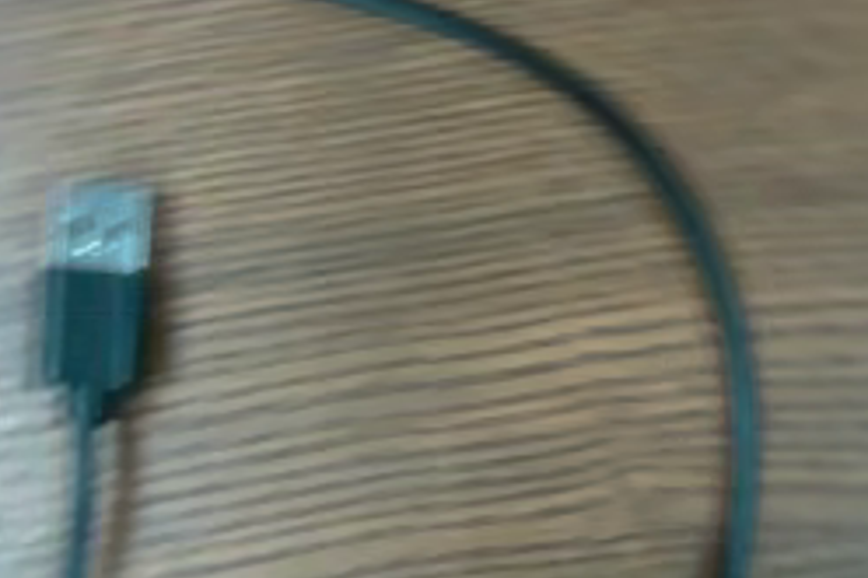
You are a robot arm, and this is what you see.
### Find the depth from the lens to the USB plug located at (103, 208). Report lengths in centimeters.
16.9 cm

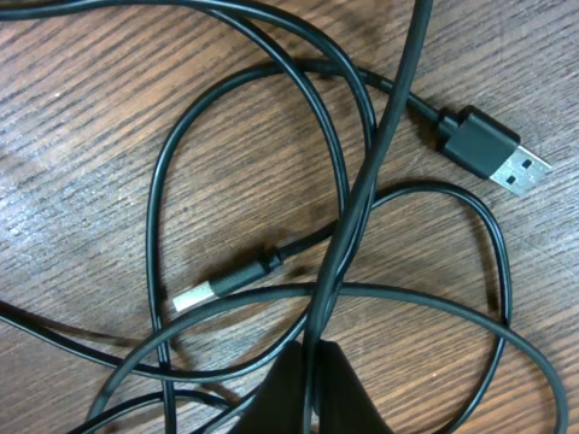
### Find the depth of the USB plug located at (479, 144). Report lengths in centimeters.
10.5 cm

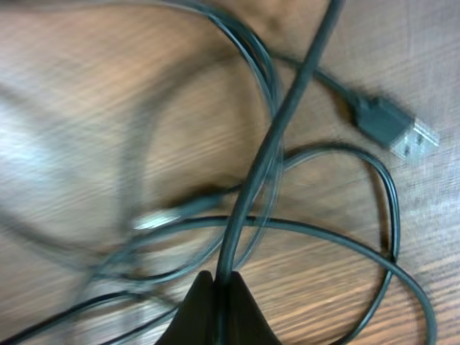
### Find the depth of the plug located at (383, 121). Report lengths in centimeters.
11.3 cm

